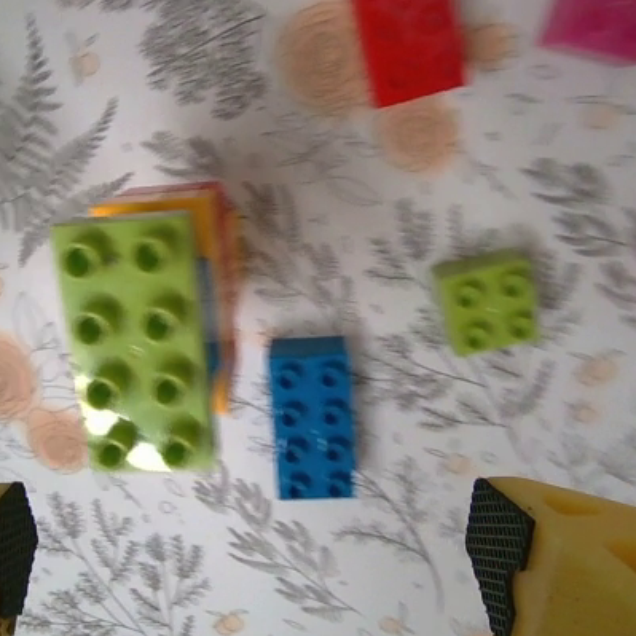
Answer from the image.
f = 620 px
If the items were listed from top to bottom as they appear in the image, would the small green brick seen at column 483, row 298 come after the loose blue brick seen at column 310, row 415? no
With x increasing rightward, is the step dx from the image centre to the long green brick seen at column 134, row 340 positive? no
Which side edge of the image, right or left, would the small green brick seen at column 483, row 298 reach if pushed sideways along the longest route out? left
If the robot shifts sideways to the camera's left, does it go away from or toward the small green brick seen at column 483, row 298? away from
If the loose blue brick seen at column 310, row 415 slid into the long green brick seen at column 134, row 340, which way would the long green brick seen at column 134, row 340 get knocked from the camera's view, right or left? left
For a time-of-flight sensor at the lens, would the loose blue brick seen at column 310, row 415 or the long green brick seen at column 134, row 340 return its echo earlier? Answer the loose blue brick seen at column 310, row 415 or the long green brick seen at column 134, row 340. the long green brick
